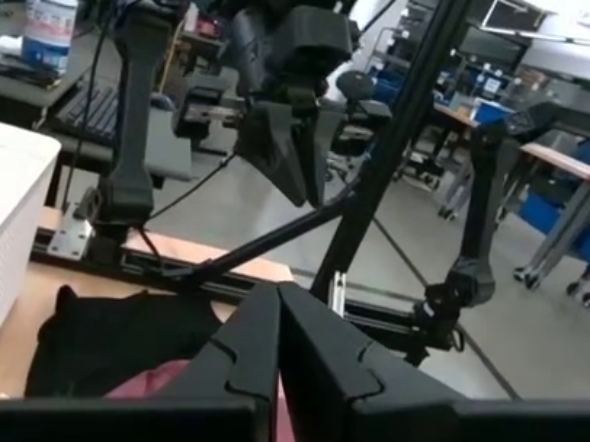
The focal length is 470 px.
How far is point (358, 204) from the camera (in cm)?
71.9
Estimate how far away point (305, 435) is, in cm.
8.1
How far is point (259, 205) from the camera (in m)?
3.535
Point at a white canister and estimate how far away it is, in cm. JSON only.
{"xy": [53, 0], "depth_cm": 103.7}
